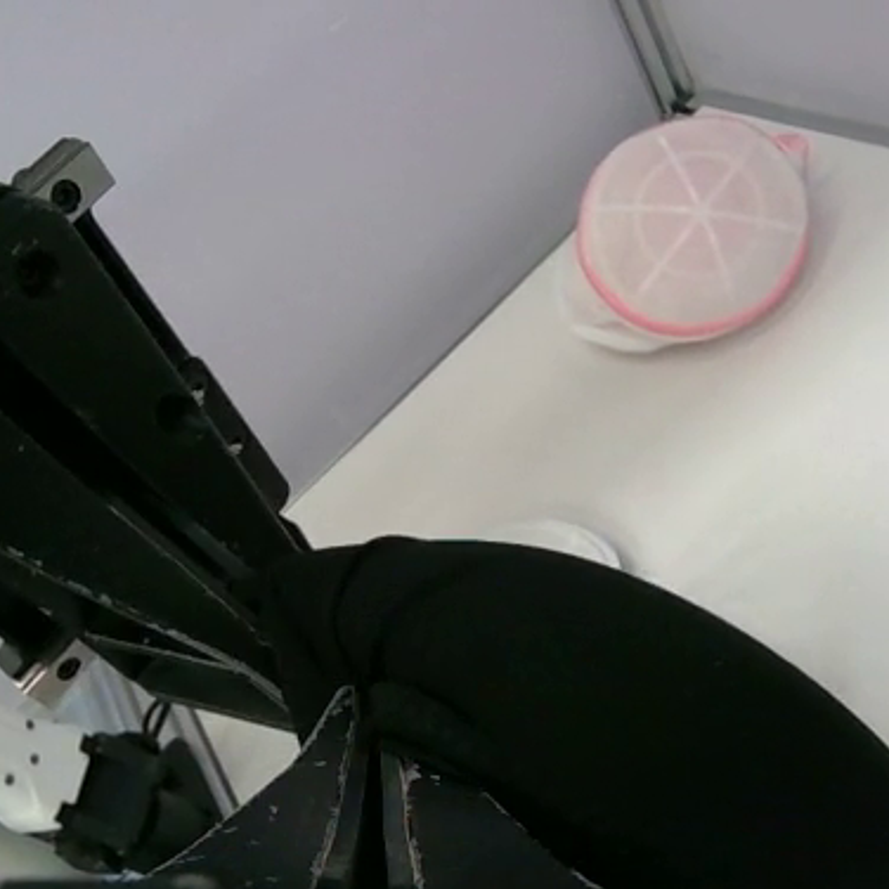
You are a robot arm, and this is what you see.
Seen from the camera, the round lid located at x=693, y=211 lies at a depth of 635 millimeters.
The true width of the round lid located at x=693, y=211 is 160 millimeters.
